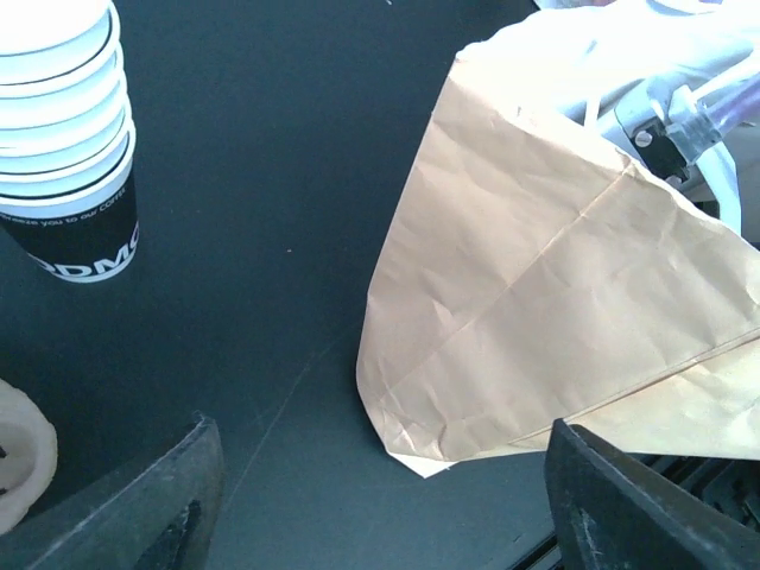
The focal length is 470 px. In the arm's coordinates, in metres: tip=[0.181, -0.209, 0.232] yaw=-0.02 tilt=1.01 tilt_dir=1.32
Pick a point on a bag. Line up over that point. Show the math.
Bag: at (550, 284)
Spot straight below the gripper: (262, 515)
Offset right in the image ≈ 0.071 m
Offset up in the image ≈ 0.066 m
Image right, in the arm's axes = (cos(yaw), sin(yaw)) = (cos(-0.02), sin(-0.02)) = (1.000, -0.020)
Image up, in the arm's axes = (-sin(yaw), cos(yaw)) = (0.020, 1.000)
Move = offset right × image right + offset up × image up = 0.071 × (1.000, -0.020) + 0.066 × (0.020, 1.000) = (0.072, 0.065) m
Target = tip + move = (0.181, -0.209) + (0.072, 0.065) = (0.253, -0.144) m
Distance to move = √(0.072² + 0.065²) = 0.097 m
Already lined up (within 0.02 m)? 0.097 ≥ 0.02, so no
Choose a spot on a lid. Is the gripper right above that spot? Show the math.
Lid: at (32, 24)
Spot straight below the gripper: (262, 515)
Offset right in the image ≈ -0.121 m
Offset up in the image ≈ 0.143 m
Image right, in the arm's axes = (cos(yaw), sin(yaw)) = (cos(-0.02), sin(-0.02)) = (1.000, -0.020)
Image up, in the arm's axes = (-sin(yaw), cos(yaw)) = (0.020, 1.000)
Move = offset right × image right + offset up × image up = -0.121 × (1.000, -0.020) + 0.143 × (0.020, 1.000) = (-0.118, 0.145) m
Target = tip + move = (0.181, -0.209) + (-0.118, 0.145) = (0.063, -0.064) m
Distance to move = √((-0.118)² + 0.145²) = 0.187 m
Lined up (within 0.02 m)? 0.187 ≥ 0.02, so no
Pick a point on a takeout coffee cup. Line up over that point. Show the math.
Takeout coffee cup: at (80, 232)
Spot straight below the gripper: (262, 515)
Offset right in the image ≈ -0.125 m
Offset up in the image ≈ 0.132 m
Image right, in the arm's axes = (cos(yaw), sin(yaw)) = (cos(-0.02), sin(-0.02)) = (1.000, -0.020)
Image up, in the arm's axes = (-sin(yaw), cos(yaw)) = (0.020, 1.000)
Move = offset right × image right + offset up × image up = -0.125 × (1.000, -0.020) + 0.132 × (0.020, 1.000) = (-0.122, 0.135) m
Target = tip + move = (0.181, -0.209) + (-0.122, 0.135) = (0.059, -0.074) m
Distance to move = √((-0.122)² + 0.135²) = 0.182 m
Already lined up (within 0.02 m)? 0.182 ≥ 0.02, so no
